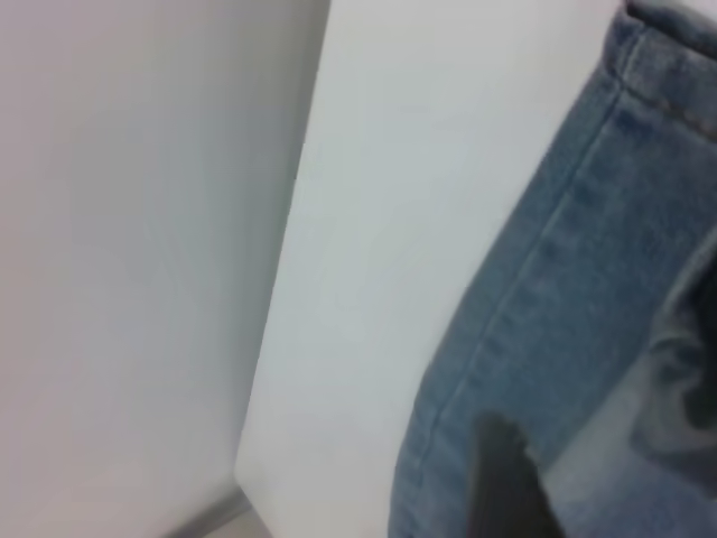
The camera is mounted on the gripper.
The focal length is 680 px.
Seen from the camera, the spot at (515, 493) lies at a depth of 0.095 meters.
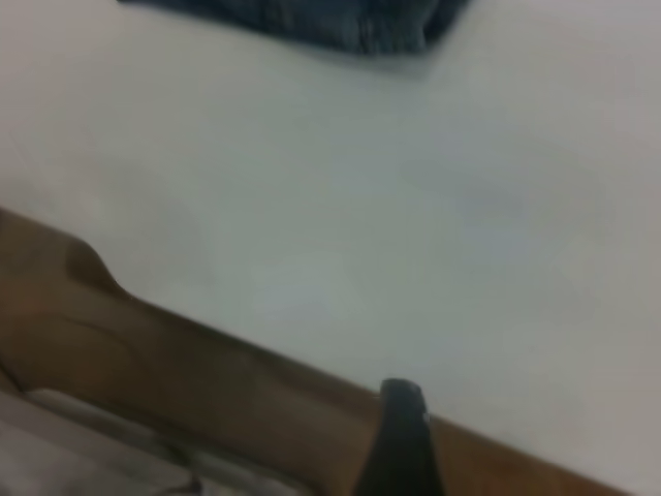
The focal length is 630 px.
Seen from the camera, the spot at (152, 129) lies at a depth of 0.463 meters.
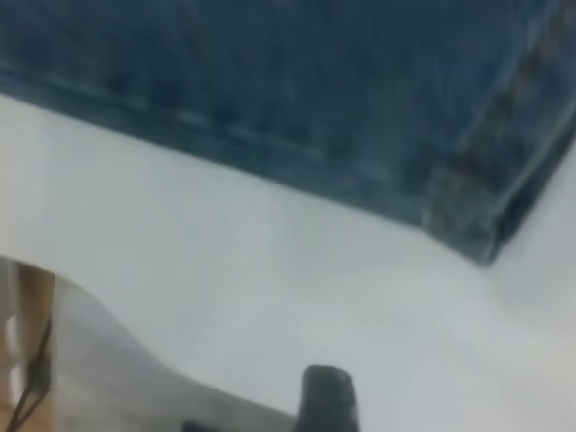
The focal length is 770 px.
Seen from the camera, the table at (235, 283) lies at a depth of 0.256 meters.
